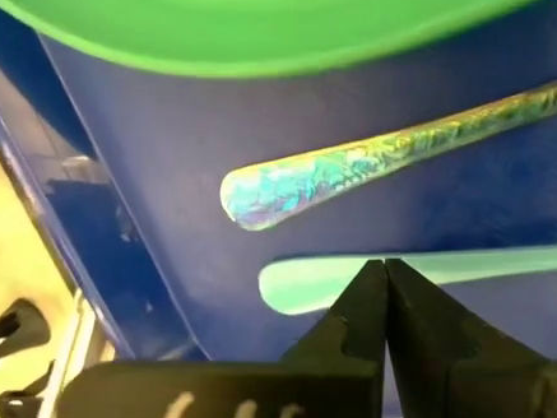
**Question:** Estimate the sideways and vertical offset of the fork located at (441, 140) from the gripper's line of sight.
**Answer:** Just 0.015 m right and 0.034 m up.

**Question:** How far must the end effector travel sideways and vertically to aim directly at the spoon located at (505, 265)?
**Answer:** Slide 0.035 m right and 0.000 m up.

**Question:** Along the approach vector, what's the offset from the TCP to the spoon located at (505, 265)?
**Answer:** 0.005 m more.

